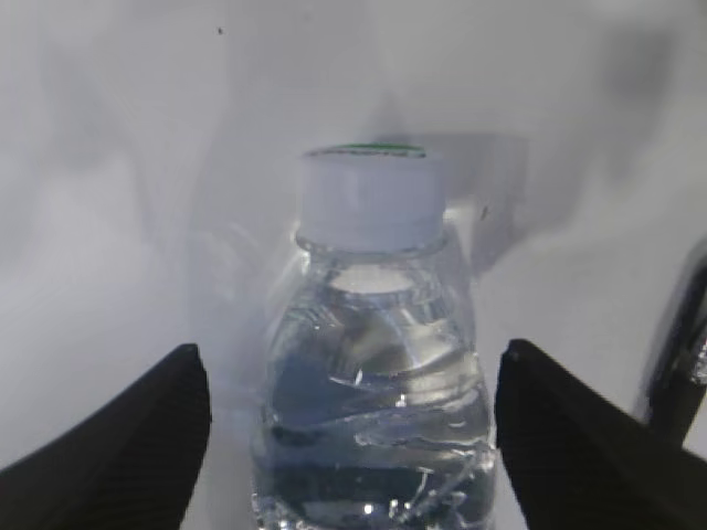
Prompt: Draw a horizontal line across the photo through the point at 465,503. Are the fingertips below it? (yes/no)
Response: no

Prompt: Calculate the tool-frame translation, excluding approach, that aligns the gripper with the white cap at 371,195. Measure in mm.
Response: right: 7 mm and up: 25 mm

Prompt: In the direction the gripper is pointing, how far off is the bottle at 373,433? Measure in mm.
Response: 20 mm

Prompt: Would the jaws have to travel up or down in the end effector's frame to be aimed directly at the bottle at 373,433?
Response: down

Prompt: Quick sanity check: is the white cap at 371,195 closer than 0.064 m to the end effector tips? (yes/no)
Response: yes

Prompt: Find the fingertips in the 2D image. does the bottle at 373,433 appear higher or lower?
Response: lower

